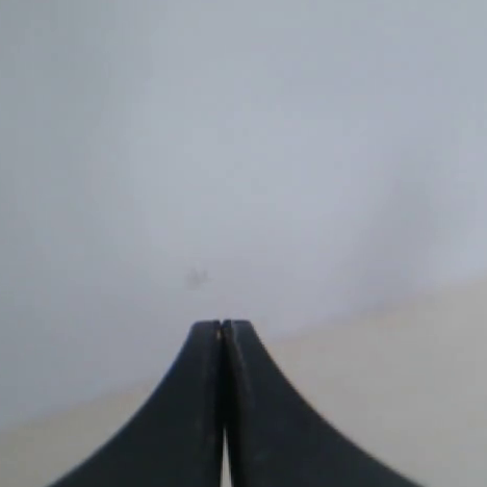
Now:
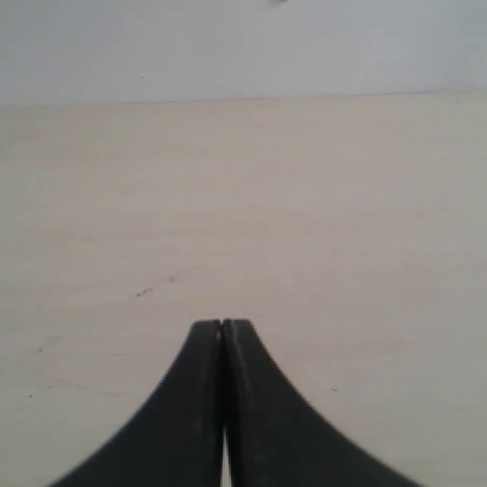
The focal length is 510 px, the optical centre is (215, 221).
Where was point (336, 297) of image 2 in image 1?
out of view
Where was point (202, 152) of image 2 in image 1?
hidden
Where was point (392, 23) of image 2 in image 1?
[308, 274]
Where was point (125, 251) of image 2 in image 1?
out of view
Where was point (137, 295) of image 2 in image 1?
out of view
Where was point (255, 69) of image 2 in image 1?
hidden
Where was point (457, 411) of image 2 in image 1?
out of view
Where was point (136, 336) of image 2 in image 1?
out of view
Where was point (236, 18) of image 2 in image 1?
[164, 306]
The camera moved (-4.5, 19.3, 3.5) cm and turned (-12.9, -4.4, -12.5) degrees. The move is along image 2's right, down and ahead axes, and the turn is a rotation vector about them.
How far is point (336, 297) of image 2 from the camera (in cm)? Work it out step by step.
Match in image 1: out of view, so can't triangulate
Estimated depth ≈ 37.2 cm
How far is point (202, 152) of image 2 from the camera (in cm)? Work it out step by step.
Match in image 1: hidden, so can't triangulate
Estimated depth ≈ 55.4 cm
